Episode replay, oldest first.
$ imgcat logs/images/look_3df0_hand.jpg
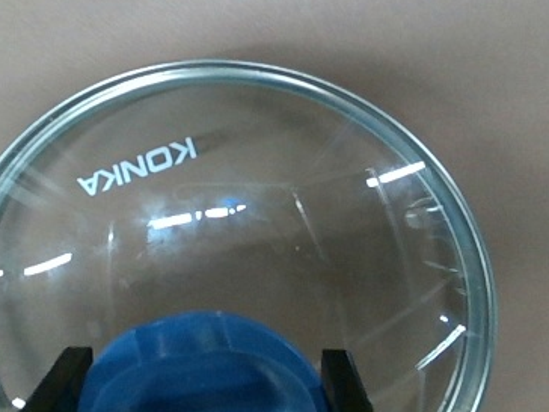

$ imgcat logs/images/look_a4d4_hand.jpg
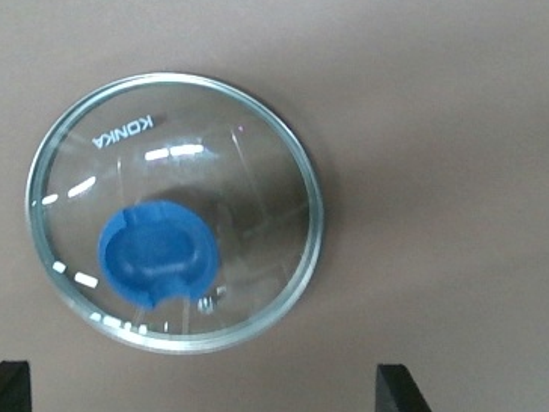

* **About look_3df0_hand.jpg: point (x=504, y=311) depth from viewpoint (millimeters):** 209
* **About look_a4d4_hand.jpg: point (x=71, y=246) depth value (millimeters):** 346
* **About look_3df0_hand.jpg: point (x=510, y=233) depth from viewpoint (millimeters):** 199
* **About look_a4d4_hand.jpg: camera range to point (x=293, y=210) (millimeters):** 336
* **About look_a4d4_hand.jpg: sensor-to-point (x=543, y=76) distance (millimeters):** 309
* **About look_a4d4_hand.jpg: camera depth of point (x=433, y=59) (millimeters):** 306
